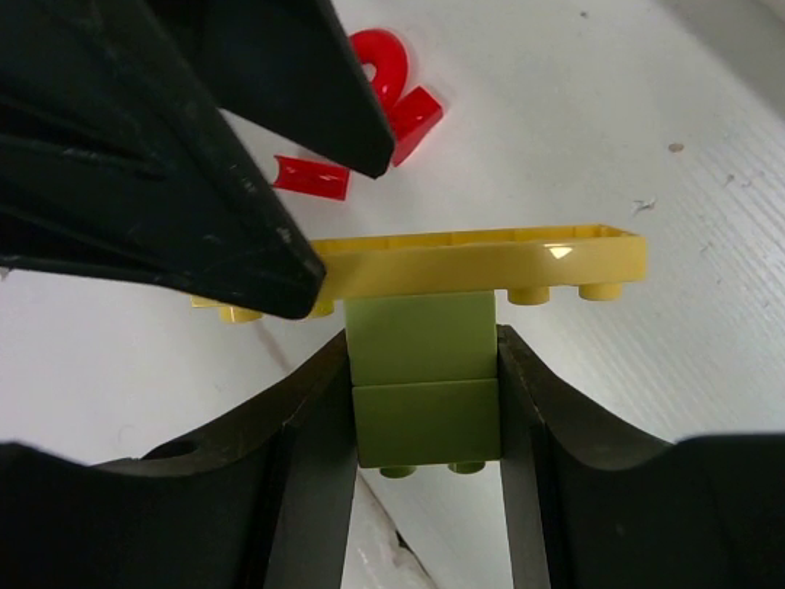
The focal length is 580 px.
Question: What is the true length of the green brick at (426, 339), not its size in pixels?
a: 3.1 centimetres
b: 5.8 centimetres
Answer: a

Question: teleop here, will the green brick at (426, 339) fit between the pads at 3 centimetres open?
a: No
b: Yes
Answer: b

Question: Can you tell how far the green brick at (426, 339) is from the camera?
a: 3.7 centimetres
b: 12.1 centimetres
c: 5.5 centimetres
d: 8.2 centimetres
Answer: b

